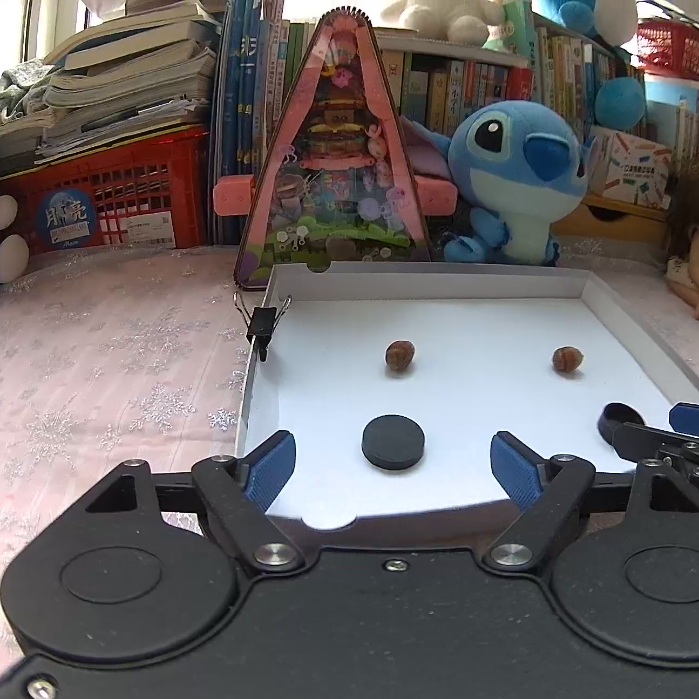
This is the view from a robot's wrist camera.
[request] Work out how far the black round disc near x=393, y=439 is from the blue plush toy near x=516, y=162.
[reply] around 10.2 in
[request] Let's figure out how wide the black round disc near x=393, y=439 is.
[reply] around 1.3 in
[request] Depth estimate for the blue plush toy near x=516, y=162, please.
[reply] around 12.5 in
